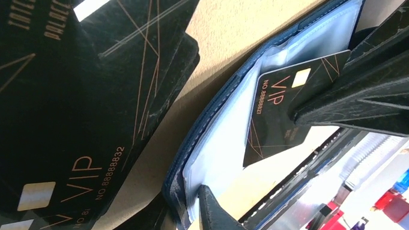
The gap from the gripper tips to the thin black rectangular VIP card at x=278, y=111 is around 2.7 inches.
